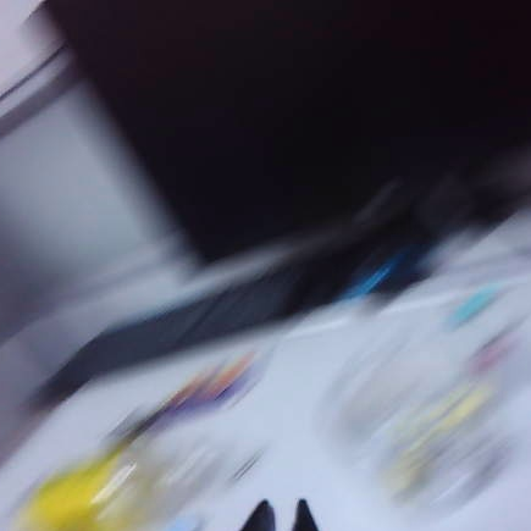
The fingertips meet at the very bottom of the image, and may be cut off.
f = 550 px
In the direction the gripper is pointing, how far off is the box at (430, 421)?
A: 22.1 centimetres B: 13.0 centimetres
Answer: A
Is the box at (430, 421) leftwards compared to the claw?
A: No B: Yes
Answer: A
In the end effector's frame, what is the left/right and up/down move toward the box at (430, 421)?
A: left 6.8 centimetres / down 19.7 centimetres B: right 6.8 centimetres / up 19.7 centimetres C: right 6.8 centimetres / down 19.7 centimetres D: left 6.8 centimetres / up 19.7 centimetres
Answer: C
